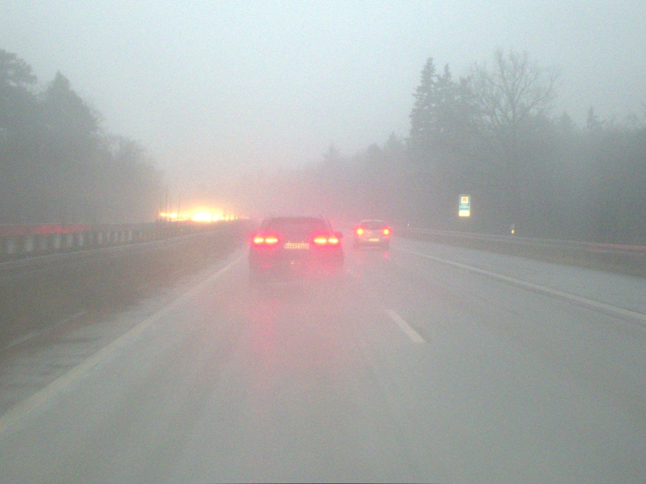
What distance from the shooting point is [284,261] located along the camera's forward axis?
2569cm

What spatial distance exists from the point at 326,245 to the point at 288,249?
0.72 m

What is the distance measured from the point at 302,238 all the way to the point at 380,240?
39.1 meters

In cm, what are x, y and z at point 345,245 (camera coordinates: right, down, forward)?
(42, 5, 2570)

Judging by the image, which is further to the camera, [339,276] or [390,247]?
[390,247]

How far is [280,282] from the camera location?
25669 millimetres

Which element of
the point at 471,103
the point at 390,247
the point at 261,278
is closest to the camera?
the point at 261,278

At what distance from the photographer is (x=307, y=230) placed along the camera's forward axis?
25.7m

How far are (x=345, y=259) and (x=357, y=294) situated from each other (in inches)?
27.3

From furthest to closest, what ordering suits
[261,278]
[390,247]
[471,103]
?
1. [471,103]
2. [390,247]
3. [261,278]

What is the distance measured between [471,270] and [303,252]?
179 ft

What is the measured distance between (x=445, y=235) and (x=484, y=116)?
7.12 meters

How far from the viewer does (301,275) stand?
25697 mm

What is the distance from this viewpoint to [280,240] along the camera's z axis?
25563mm

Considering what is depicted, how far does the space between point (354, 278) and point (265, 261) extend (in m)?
1.69

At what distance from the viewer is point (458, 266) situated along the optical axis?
261 feet

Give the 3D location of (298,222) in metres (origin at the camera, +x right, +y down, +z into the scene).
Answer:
(-0.45, -0.37, 25.67)

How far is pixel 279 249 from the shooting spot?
2560 centimetres

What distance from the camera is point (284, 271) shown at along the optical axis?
84.1 ft

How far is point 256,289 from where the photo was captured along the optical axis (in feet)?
83.9

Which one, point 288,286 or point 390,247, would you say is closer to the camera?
point 288,286

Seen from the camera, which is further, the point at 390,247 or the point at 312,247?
the point at 390,247

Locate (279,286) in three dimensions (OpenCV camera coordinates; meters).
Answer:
(-0.81, 0.83, 25.71)
